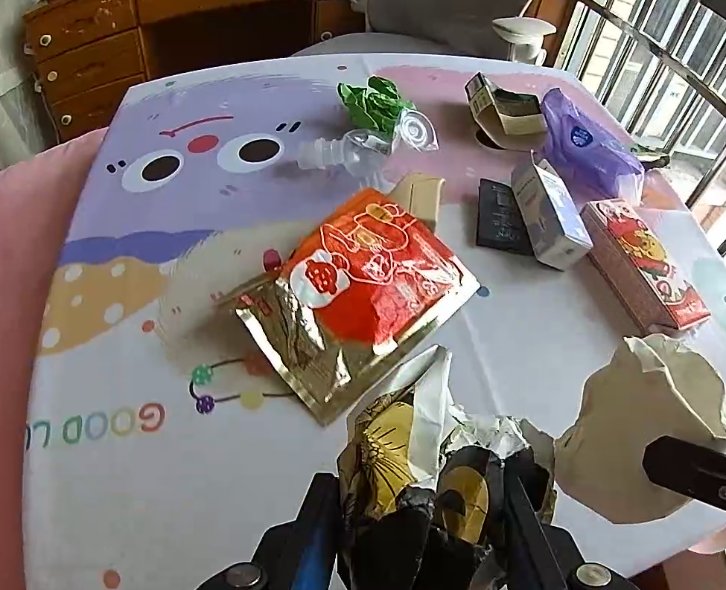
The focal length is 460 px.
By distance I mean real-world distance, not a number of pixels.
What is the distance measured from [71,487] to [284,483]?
149mm

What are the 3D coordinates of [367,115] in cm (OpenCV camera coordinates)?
(0.1, -18.1, 43.5)

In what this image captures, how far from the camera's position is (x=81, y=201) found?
0.401 meters

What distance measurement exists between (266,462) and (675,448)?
0.715 feet

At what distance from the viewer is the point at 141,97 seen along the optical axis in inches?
20.87

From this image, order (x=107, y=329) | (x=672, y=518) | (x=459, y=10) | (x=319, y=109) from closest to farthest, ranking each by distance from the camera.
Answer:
(x=672, y=518) < (x=107, y=329) < (x=319, y=109) < (x=459, y=10)

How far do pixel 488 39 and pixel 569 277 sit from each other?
0.928 metres

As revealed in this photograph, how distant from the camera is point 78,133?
1274 millimetres

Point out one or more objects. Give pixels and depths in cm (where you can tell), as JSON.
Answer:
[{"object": "crumpled black-and-gold wrapper", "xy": [433, 523], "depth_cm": 9.3}, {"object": "opened cardboard box", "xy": [504, 106]}, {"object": "table", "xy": [135, 486], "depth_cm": 24.1}, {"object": "clear plastic bottle", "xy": [348, 155]}, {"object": "green wrapper", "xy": [374, 103], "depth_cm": 43.6}]

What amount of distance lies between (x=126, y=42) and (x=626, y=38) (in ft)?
4.392

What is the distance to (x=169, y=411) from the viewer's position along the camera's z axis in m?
0.272

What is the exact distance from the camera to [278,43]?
1272 millimetres

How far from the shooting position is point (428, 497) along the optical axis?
0.097 meters

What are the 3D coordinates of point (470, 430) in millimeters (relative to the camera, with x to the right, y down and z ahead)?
(29, 36, 116)

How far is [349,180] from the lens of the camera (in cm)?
41.3

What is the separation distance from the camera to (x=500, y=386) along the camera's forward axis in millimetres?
290

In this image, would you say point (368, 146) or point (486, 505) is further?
point (368, 146)

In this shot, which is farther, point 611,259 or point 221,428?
point 611,259
